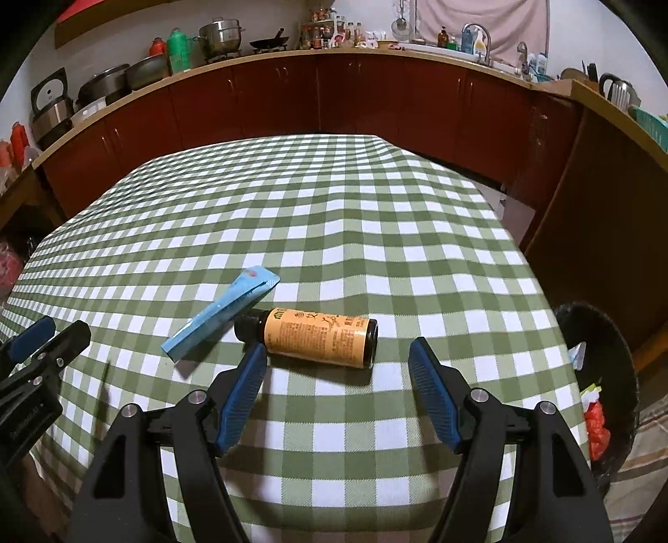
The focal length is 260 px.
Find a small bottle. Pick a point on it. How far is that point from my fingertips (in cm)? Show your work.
Where the fingertips would meet: at (340, 352), depth ~ 12.9 cm
Small bottle: at (339, 340), depth ~ 10.8 cm
Ahead = object depth - fingertip depth = 10.8 - 12.9 = -2.1 cm
Right of the fingertips ~ -0.1 cm
Down from the fingertips ~ -1.1 cm
Straight-line distance = sqrt(ahead**2 + right**2 + down**2) = sqrt((-2.1)**2 + (-0.1)**2 + (-1.1)**2) = 2.4 cm
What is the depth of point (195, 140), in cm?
100.5
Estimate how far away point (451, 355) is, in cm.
12.2
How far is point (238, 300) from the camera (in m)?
0.14
